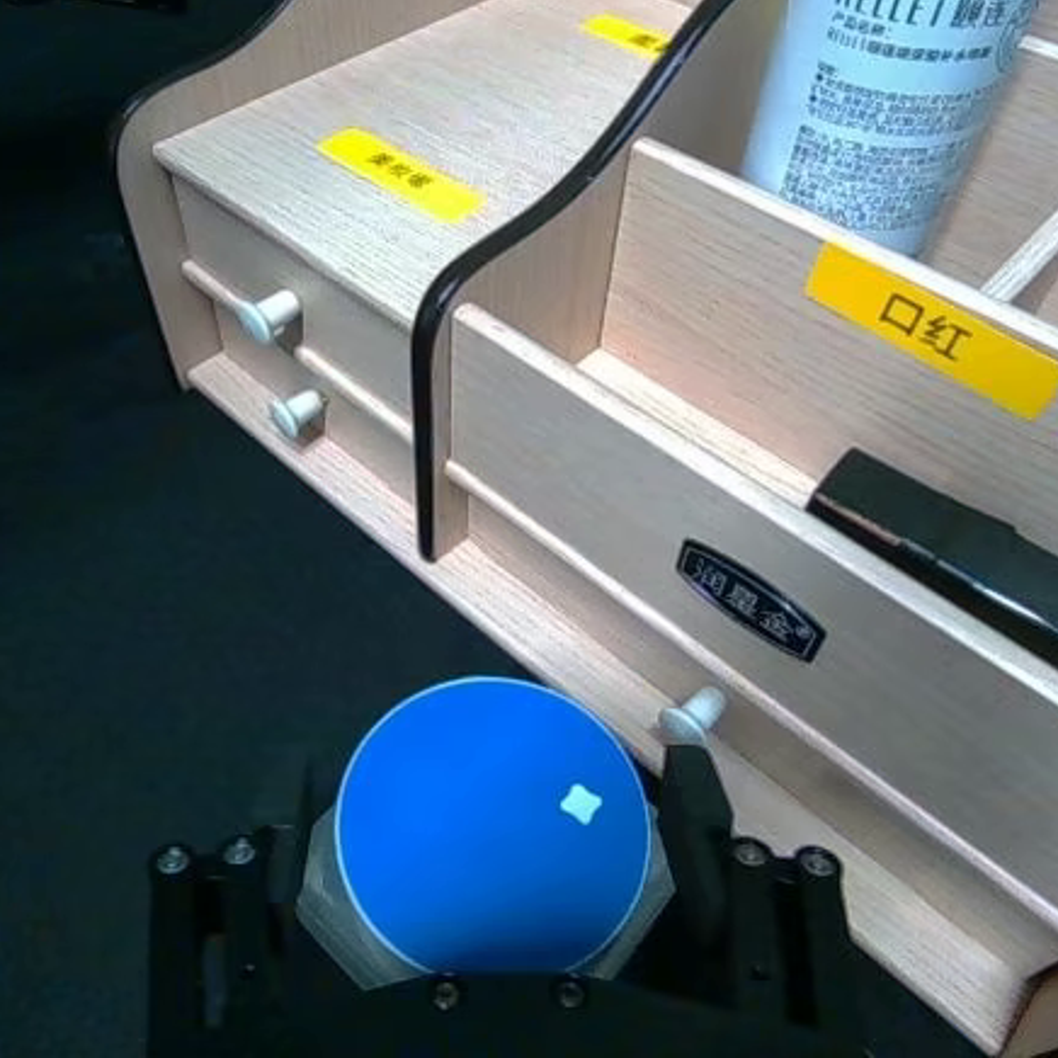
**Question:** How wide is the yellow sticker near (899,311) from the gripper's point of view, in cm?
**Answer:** About 1.2 centimetres, judging by the image.

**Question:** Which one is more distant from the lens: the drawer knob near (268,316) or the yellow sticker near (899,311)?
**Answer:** The drawer knob is the farther one.

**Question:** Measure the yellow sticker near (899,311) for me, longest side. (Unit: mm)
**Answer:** About 49 millimetres, I think.

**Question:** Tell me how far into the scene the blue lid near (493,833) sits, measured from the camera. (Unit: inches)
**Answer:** Its depth is about 6.3 inches.

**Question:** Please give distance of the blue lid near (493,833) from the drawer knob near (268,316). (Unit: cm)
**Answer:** Somewhere around 13.9 centimetres.

